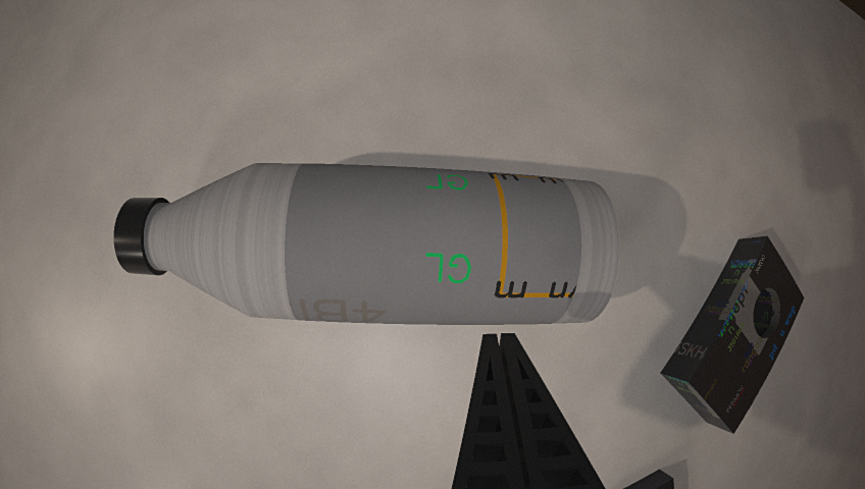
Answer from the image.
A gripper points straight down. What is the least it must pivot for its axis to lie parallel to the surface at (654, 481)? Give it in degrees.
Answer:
About 0 deg.
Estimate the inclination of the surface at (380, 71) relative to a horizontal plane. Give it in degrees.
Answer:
About 0 deg.
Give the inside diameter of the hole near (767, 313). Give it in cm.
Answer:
About 2.8 cm.
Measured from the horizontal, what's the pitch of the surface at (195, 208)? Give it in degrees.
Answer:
About 33 deg.
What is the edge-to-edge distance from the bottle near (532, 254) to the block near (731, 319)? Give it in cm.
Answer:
About 7.3 cm.
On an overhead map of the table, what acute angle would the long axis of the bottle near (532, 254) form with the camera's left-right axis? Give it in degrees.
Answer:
About 2 deg.
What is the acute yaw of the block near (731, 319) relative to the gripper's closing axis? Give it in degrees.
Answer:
About 48 deg.
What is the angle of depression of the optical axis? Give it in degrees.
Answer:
About 82 deg.
